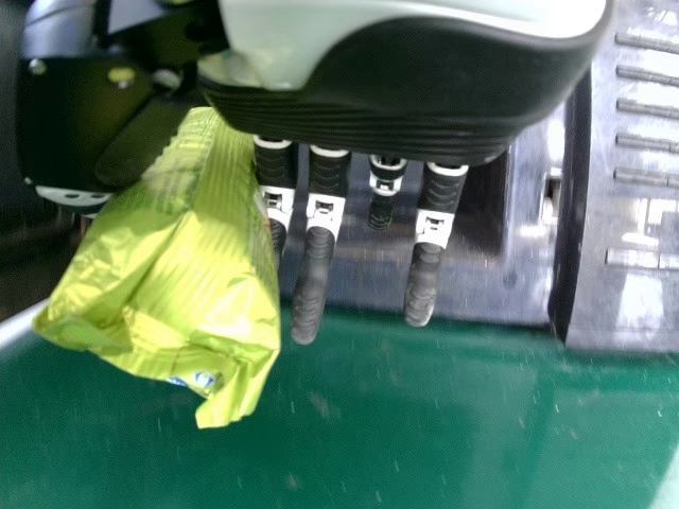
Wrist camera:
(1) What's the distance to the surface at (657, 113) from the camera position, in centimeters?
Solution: 15.3
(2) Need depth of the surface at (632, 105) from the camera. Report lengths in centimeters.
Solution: 15.7
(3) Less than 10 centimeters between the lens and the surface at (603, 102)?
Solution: Nope
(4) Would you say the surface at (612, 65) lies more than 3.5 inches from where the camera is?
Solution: Yep
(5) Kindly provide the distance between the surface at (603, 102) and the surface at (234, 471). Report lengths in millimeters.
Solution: 227
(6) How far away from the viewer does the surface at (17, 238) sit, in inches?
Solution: 7.5
